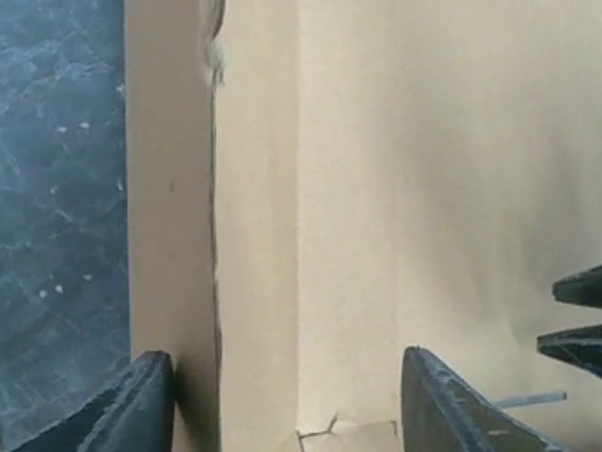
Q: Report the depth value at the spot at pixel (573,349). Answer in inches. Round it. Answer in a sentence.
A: Measured from the camera, the spot at pixel (573,349) is 15 inches away.
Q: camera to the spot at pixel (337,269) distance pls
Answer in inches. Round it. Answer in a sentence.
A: The spot at pixel (337,269) has a depth from the camera of 15 inches.
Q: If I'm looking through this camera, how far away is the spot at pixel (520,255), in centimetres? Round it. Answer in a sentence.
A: From the viewpoint of this photo, the spot at pixel (520,255) is 43 centimetres away.
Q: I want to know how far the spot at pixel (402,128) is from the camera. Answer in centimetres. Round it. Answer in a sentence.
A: From the viewpoint of this photo, the spot at pixel (402,128) is 39 centimetres away.
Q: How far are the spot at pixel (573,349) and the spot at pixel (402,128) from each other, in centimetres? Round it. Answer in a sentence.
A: Going straight from the spot at pixel (573,349) to the spot at pixel (402,128) covers 14 centimetres.
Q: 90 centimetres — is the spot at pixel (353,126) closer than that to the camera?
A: yep
